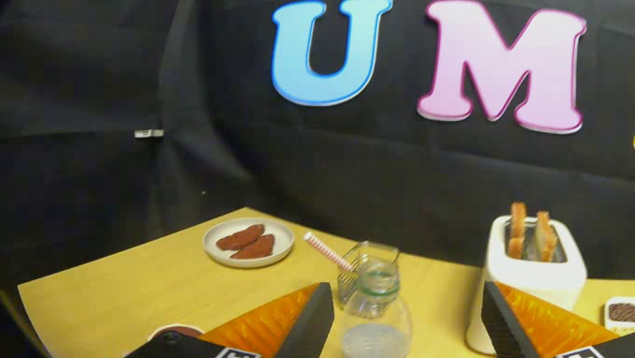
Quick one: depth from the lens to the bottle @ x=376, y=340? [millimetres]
About 210 millimetres from the camera.
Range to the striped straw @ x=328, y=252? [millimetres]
Somewhere near 455 millimetres.
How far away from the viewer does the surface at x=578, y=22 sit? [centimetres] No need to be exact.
About 38 centimetres.
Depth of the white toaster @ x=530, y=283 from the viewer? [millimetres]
About 244 millimetres.
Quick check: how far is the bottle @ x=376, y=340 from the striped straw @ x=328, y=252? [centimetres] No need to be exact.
About 25 centimetres, straight-line.
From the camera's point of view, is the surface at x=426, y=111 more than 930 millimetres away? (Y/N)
N
